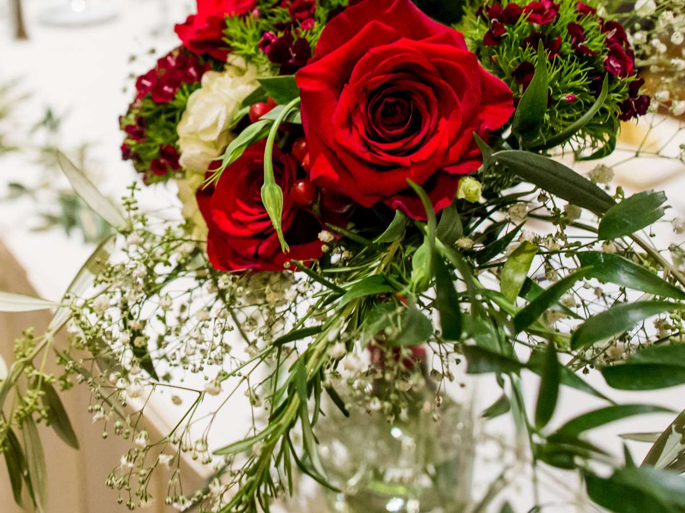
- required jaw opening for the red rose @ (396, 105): 3.2 inches
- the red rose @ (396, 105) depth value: 19.0 inches
